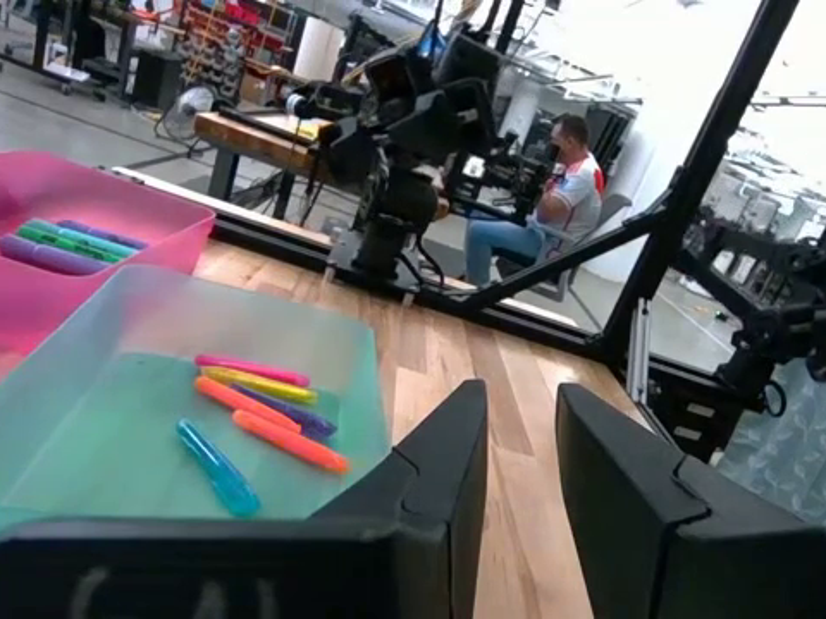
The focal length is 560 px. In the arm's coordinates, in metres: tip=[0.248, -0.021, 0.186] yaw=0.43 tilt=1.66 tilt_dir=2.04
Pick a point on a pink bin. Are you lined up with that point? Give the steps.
Pink bin: at (12, 300)
Going straight down, the gripper lands: below the picture
Gap right in the picture ≈ -0.282 m
Gap up in the picture ≈ 0.243 m
Picture right, in the arm's axes = (cos(yaw), sin(yaw)) = (cos(0.43), sin(0.43)) = (0.909, 0.417)
Picture up, in the arm's axes = (-sin(yaw), cos(yaw)) = (-0.417, 0.909)
Move = gap right × picture right + gap up × picture up = -0.282 × (0.909, 0.417) + 0.243 × (-0.417, 0.909) = (-0.358, 0.103) m
New position = tip + move = (0.248, -0.021) + (-0.358, 0.103) = (-0.110, 0.082) m
Length of the move = √((-0.358)² + 0.103²) = 0.373 m
Lined up (within 0.02 m)? 0.373 ≥ 0.02, so no
